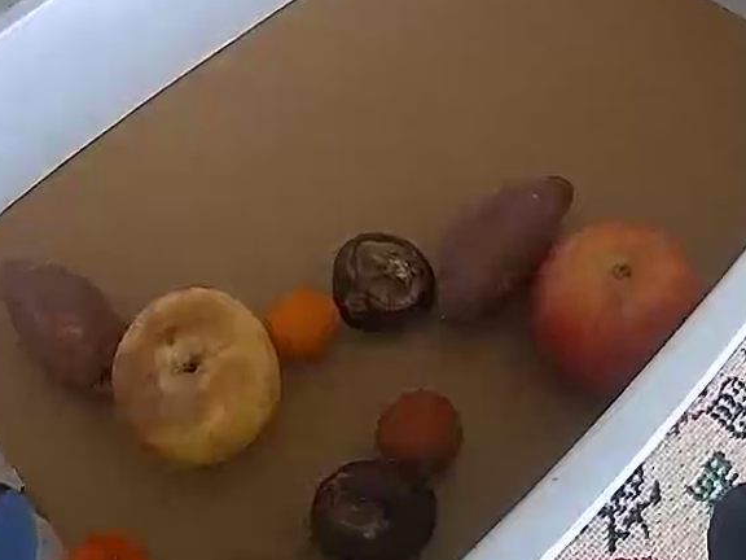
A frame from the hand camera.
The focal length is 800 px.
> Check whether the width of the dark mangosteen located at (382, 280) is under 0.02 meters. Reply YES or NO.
NO
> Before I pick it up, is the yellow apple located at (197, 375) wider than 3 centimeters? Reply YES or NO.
YES
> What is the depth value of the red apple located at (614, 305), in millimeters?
273
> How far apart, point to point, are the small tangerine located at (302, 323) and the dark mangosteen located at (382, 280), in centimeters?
3.6
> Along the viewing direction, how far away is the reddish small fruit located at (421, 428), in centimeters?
28.6
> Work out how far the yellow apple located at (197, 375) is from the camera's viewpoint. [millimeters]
277
